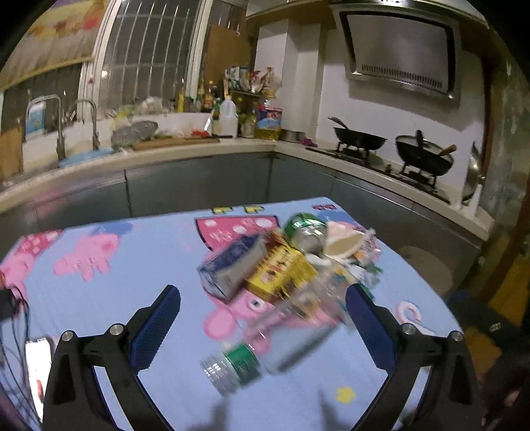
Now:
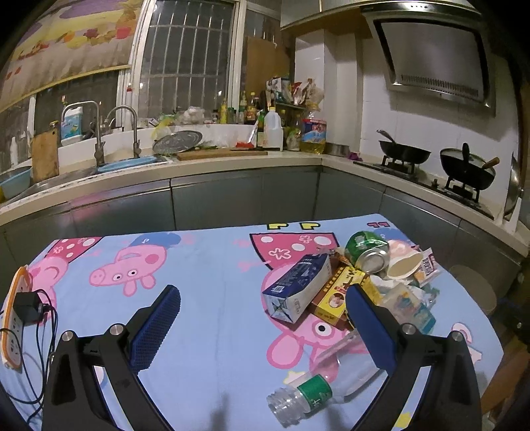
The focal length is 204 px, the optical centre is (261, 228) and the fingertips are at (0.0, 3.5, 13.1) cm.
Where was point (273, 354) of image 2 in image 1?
[209, 327]
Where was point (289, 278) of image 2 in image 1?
[221, 256]
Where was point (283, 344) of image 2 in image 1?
[218, 318]
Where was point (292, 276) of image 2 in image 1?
[224, 254]
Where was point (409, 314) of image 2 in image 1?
[343, 290]
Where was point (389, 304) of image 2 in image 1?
[322, 281]
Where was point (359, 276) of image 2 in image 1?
[294, 254]
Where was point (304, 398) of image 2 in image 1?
[231, 365]
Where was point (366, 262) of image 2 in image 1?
[301, 242]
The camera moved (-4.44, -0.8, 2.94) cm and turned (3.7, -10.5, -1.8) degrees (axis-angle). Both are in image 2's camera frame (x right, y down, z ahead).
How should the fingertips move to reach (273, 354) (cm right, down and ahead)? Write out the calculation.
Same point in image 1: (209, 327)
Lens distortion: too large to triangulate
Estimated depth ≈ 22.0 cm
Right of the camera ≈ 1.5 cm
Down from the camera ≈ 15.8 cm
Offset = (right, down, depth) - fingertips = (1.5, 15.8, 22.0) - (0.0, 3.5, 13.1) = (1.5, 12.3, 8.9) cm
Is that point where the fingertips would close? no
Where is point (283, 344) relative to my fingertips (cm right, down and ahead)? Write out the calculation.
Same point in image 1: (218, 318)
Lens distortion: too large to triangulate
Estimated depth ≈ 23.2 cm
Right of the camera ≈ 2.8 cm
Down from the camera ≈ 15.0 cm
Offset = (right, down, depth) - fingertips = (2.8, 15.0, 23.2) - (0.0, 3.5, 13.1) = (2.8, 11.5, 10.1) cm
Is that point where the fingertips would close? no
